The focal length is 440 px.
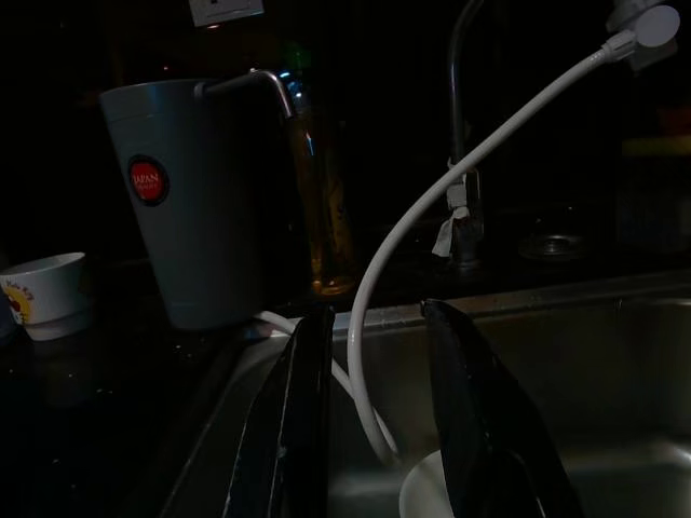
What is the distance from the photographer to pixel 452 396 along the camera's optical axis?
0.266 ft

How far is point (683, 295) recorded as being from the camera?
402 millimetres

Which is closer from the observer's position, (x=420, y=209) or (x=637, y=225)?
(x=420, y=209)

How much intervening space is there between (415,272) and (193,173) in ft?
0.846

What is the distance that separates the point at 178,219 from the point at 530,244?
1.268 ft

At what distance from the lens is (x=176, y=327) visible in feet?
1.455

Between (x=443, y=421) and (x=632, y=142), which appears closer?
(x=443, y=421)

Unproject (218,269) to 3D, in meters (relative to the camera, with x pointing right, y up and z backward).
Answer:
(-0.122, -0.015, -0.422)

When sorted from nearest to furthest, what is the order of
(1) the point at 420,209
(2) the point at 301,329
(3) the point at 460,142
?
(2) the point at 301,329, (1) the point at 420,209, (3) the point at 460,142

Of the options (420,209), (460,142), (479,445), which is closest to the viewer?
(479,445)

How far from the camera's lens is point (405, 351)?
0.416 metres

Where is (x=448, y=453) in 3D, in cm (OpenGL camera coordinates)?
(1.9, -3.7, -8.1)

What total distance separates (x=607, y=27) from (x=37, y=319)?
616mm

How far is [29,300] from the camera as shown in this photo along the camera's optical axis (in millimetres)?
466

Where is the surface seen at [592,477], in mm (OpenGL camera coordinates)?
(229, -207, -402)

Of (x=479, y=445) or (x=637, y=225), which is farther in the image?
(x=637, y=225)

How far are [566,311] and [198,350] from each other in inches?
13.66

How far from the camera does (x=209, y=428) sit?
32.9cm

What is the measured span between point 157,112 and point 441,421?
37.3cm

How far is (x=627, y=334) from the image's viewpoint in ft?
1.316

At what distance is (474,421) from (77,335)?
1.769 ft

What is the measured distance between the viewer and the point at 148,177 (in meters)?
0.394

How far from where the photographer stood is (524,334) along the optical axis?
410 millimetres
